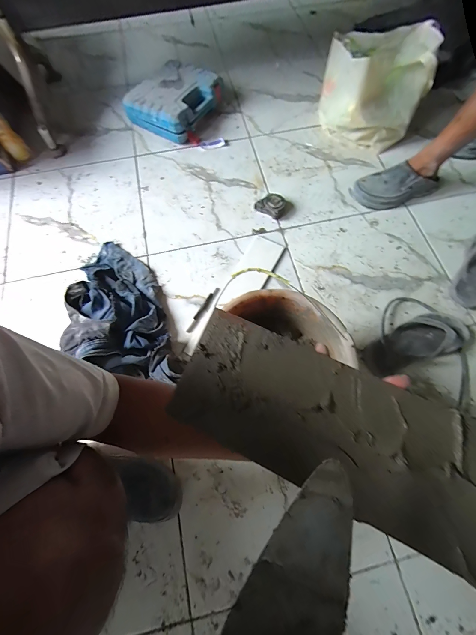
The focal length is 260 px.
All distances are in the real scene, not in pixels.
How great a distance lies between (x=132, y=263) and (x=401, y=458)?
0.725 metres

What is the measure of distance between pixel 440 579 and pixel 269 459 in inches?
21.28

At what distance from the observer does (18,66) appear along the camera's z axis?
2.708 ft

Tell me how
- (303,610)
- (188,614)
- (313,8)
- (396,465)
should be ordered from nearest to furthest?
(303,610) → (396,465) → (188,614) → (313,8)

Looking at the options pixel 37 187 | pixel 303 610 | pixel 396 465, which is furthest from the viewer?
pixel 37 187

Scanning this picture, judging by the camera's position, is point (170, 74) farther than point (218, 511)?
Yes

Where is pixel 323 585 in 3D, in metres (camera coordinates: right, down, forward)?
(0.062, 0.194, 0.187)

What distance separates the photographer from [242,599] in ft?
0.566

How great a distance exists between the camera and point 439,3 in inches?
40.20

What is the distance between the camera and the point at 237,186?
33.02 inches

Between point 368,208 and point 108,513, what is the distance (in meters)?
0.929

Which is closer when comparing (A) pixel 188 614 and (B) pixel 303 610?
(B) pixel 303 610

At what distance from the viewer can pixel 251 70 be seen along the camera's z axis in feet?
3.495

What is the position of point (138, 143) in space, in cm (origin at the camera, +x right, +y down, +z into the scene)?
(-34.3, -60.1, 88.8)

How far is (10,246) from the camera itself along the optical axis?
754mm

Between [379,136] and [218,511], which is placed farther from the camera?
[379,136]

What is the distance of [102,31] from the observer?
1101 millimetres

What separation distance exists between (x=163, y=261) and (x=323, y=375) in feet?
1.971

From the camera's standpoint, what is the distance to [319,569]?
0.186 m

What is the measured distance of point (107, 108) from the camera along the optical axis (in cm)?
98.8

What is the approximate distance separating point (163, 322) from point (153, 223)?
0.336 m

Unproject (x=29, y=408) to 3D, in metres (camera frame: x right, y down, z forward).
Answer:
(-0.169, 0.073, 0.208)

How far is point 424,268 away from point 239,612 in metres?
0.836
